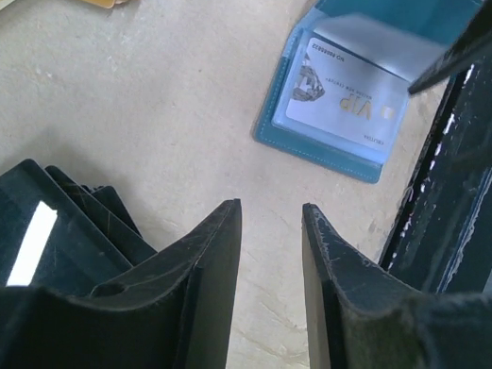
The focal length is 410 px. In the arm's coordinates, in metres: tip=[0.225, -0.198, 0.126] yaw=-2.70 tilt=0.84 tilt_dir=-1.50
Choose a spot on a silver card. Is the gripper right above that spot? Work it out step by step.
Silver card: pixel (346, 105)
Going straight down, the gripper lands at: (209, 171)
Offset right in the image: about 0.090 m
Offset up in the image: about 0.043 m
Image right, in the arm's axes = (cos(yaw), sin(yaw)) = (cos(-2.70), sin(-2.70)) = (-0.904, -0.427)
Image up, in the arm's axes = (-sin(yaw), cos(yaw)) = (0.427, -0.904)
Move = offset right * image right + offset up * image up = 0.090 * (-0.904, -0.427) + 0.043 * (0.427, -0.904) = (-0.063, -0.077) m
Target = tip + move = (0.225, -0.198) + (-0.063, -0.077) = (0.162, -0.275) m
Length of the move = sqrt((-0.063)^2 + (-0.077)^2) = 0.099 m
Lined up (within 0.02 m)? 0.099 >= 0.02, so no
